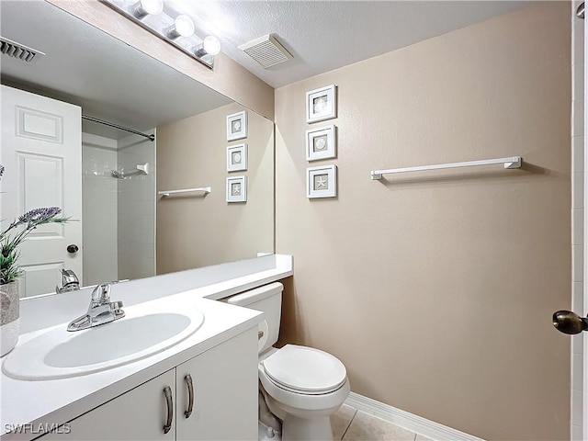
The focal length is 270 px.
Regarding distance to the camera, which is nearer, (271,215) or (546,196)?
(546,196)

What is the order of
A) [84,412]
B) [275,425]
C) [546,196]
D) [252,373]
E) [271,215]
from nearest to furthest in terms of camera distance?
[84,412]
[252,373]
[546,196]
[275,425]
[271,215]

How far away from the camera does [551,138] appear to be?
1.17 meters

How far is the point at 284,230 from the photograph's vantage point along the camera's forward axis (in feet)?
6.30

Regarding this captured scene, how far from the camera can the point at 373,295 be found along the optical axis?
1.58m

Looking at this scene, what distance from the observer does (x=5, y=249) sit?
78 cm

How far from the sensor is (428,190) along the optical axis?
143 centimetres

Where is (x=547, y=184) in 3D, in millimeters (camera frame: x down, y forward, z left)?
(-157, 1177, -1098)

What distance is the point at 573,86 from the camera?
1114 millimetres

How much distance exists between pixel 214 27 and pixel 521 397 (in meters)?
2.28

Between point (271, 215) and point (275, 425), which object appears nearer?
point (275, 425)

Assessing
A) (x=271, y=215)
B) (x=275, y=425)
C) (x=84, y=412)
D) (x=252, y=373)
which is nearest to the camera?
(x=84, y=412)

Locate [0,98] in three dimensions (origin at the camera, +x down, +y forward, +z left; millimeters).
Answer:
(-376, 839, 908)

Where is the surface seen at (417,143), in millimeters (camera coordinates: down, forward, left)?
(-410, 1450, -661)

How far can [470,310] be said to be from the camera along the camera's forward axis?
52.7 inches

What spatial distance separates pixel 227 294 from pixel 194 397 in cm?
62

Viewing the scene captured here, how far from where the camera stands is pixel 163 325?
1.05 metres

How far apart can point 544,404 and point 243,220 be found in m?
1.74

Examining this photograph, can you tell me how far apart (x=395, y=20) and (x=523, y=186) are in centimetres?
97

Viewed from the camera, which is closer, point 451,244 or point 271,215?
point 451,244

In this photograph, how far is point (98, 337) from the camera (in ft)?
3.00

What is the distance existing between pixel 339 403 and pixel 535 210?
47.7 inches

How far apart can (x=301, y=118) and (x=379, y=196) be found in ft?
2.46
